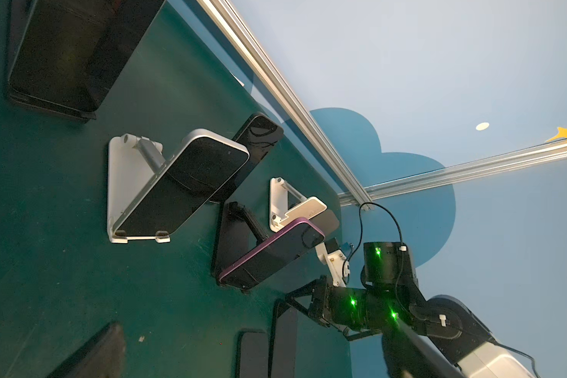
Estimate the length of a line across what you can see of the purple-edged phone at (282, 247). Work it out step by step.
Real size ≈ 14.7 cm
Edge pixels: (227, 284), (315, 226)
Apparent size = √((315 - 227)² + (284 - 226)²) = 105 px
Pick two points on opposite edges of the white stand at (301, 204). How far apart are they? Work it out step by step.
Real size ≈ 11.0 cm
Edge pixels: (269, 204), (325, 204)
Apparent size = 325 - 269 = 56 px
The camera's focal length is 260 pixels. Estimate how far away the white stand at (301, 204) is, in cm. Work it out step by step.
Distance from the camera = focal length × real size / apparent size = 260 × 11.0 / 56 = 51.1 cm
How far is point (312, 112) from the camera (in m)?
0.606
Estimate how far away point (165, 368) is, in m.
0.283
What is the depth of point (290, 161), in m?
0.641
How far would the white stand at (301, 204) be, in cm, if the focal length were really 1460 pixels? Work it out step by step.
Distance from the camera = focal length × real size / apparent size = 1460 × 11.0 / 56 = 286.8 cm
